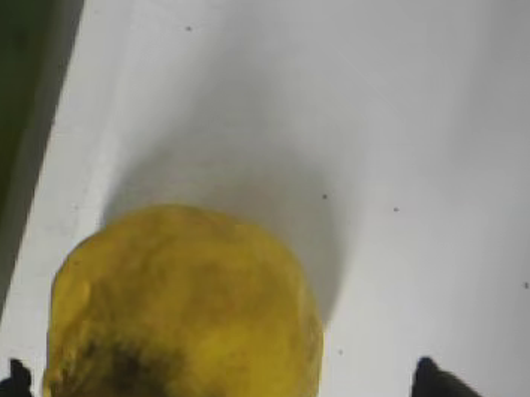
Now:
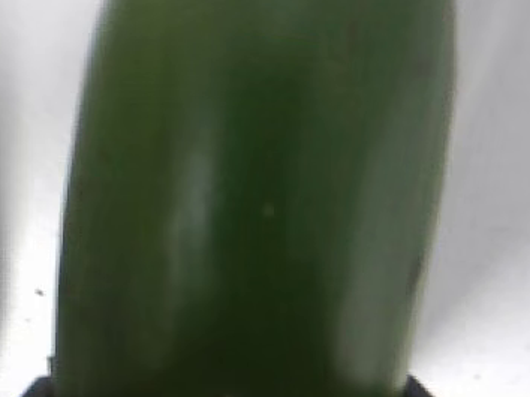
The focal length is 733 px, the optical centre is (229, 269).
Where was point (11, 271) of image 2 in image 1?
out of view
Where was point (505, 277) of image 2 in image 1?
[130, 15]
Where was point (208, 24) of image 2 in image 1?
out of view
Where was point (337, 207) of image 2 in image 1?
out of view
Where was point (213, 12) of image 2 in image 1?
out of view
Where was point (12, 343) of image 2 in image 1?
out of view
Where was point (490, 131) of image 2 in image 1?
out of view
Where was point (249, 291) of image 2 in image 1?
out of view
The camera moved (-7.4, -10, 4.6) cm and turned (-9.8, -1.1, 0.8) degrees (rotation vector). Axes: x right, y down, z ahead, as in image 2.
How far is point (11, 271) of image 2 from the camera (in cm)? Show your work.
Same point in image 1: out of view, so can't triangulate
Depth by eye: about 14.8 cm
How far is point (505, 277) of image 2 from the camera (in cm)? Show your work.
Same point in image 1: (130, 15)
Lens distortion: small
With the camera's turn undone = (130, 15) rotated by (9.8, 1.1, -0.8) degrees = (132, -133)
Disparity in y = -133 - 277 = -410 px
Pixels from centre = -133 - 269 = -402 px
Depth = (focal length * move down - pixels from centre * move ahead) / disparity = (733 * (-10) - (-402) * 4.6) / (-410) = (-7330 - (-1849.2)) / (-410) = -5480.8 / (-410) = 13.4 cm
